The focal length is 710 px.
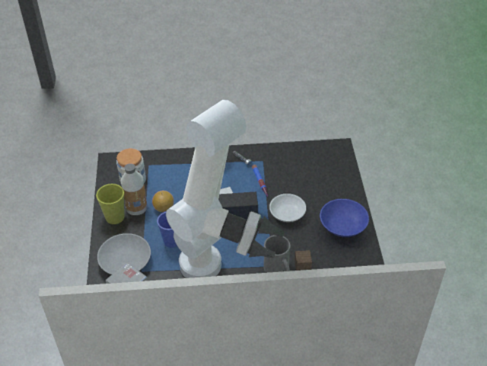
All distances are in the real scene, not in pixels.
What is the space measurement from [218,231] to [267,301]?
0.19m

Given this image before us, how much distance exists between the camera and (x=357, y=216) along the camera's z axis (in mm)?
2113

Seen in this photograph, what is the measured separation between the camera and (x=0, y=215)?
296.2cm

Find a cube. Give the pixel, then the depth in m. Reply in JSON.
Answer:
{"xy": [303, 260], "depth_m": 1.965}

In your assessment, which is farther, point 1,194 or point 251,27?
point 251,27

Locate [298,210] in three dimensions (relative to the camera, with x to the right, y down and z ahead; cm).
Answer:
(16.5, 8.1, 214.1)

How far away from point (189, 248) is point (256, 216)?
338 mm

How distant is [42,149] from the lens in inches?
127.43

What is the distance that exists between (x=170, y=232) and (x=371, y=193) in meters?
1.29

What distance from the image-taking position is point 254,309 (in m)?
1.56

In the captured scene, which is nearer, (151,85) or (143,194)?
(143,194)

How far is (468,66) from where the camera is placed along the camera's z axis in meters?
3.63

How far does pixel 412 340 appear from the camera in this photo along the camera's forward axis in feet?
5.62

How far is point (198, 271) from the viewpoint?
1.95 meters

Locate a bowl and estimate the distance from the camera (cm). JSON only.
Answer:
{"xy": [288, 207], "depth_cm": 215.0}

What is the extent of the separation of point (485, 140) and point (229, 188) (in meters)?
1.60

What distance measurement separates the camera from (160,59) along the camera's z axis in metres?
3.70

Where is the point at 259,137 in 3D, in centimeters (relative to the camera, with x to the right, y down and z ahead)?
(7.5, -20.8, 327.8)
